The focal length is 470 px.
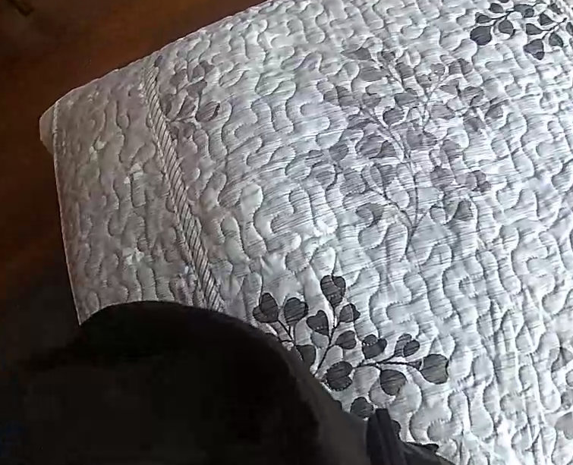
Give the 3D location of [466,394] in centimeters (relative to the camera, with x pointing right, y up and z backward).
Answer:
(14.5, -12.7, -33.6)

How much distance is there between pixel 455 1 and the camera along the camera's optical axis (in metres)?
0.453

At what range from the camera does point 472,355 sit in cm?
34.5

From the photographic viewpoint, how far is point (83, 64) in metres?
1.230

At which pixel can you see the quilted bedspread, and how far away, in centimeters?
(500, 237), 36.8 centimeters

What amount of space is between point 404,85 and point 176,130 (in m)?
0.229

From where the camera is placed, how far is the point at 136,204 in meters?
0.447

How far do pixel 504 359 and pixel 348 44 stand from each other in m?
0.337

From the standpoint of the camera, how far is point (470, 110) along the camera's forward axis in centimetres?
41.0

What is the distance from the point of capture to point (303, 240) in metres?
0.394

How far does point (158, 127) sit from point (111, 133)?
5.7cm

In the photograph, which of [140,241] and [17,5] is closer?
[140,241]

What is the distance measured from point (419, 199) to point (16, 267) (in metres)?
1.050

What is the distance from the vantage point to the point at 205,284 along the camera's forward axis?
405 millimetres

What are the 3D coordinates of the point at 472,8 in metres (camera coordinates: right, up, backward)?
(0.198, 0.258, -0.447)

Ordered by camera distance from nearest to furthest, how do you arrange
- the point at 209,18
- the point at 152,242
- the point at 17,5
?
the point at 152,242, the point at 209,18, the point at 17,5

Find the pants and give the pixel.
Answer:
(322, 452)

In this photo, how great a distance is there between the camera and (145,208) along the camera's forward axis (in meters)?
0.443

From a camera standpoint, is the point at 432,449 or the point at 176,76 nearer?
the point at 432,449
